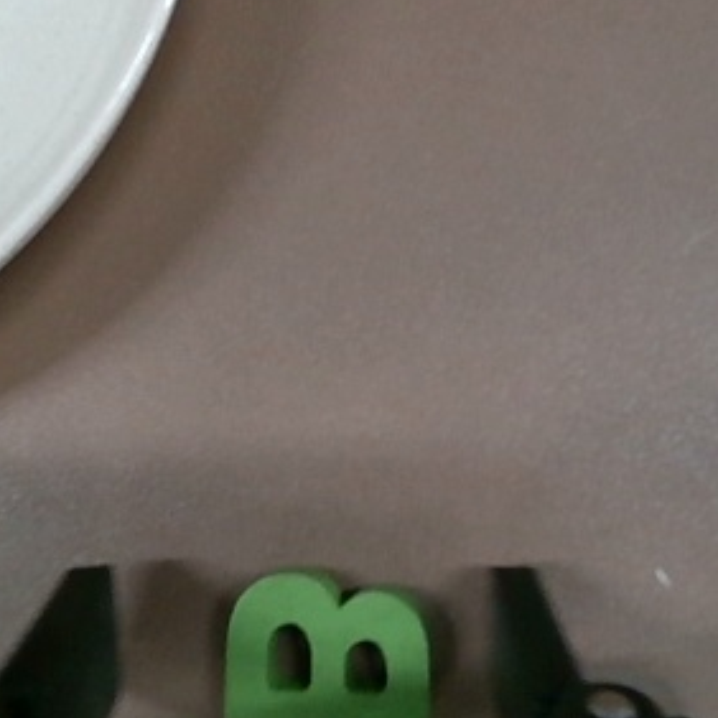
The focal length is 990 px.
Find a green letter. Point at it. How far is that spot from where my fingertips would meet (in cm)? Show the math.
Where the fingertips would meet: at (300, 607), depth ≈ 16.4 cm
Green letter: at (322, 670), depth ≈ 15.1 cm
Forward = object depth − fingertip depth = 15.1 − 16.4 = -1.3 cm
Right of the fingertips ≈ 0.4 cm
Down from the fingertips ≈ 0.5 cm
Distance = √(forward² + right² + down²) = √((-1.3)² + 0.4² + 0.5²) = 1.4 cm
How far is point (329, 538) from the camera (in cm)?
16.1
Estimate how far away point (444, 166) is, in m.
0.17
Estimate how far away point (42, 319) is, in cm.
17.4
